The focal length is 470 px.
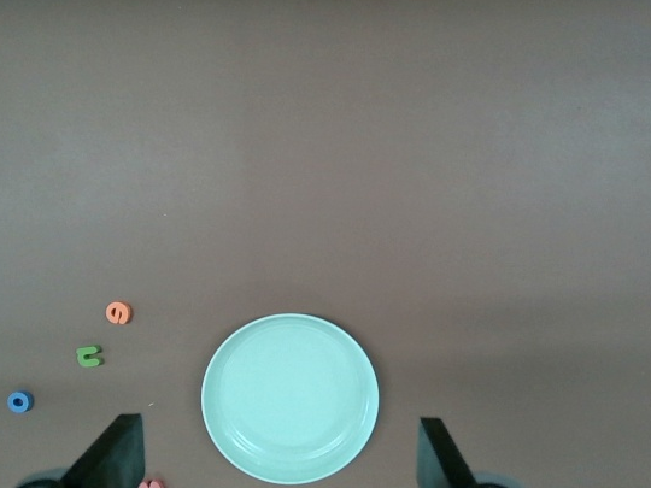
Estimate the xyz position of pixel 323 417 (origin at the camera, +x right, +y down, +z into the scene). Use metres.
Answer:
(-0.002, 0.201, 0.533)

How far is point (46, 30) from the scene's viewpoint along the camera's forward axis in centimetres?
51.0

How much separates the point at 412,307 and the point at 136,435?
0.42m

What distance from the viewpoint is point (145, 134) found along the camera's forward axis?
1.701 ft

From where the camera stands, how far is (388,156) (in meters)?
0.52

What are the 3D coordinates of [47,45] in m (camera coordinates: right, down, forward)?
(-0.307, -0.220, 0.511)

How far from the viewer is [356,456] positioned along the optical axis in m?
0.54

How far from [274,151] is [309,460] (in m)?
0.36

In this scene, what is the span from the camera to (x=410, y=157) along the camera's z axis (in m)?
0.53

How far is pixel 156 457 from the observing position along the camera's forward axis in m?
0.54

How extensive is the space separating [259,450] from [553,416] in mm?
347

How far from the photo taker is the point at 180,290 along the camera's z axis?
529mm

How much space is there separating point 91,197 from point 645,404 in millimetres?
685

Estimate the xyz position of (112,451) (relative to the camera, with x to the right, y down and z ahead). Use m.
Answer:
(-0.058, 0.057, 0.123)

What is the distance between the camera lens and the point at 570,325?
0.54 m

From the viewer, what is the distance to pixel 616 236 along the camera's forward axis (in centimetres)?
53.3

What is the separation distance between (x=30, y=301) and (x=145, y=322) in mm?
136

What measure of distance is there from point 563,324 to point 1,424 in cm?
67.2
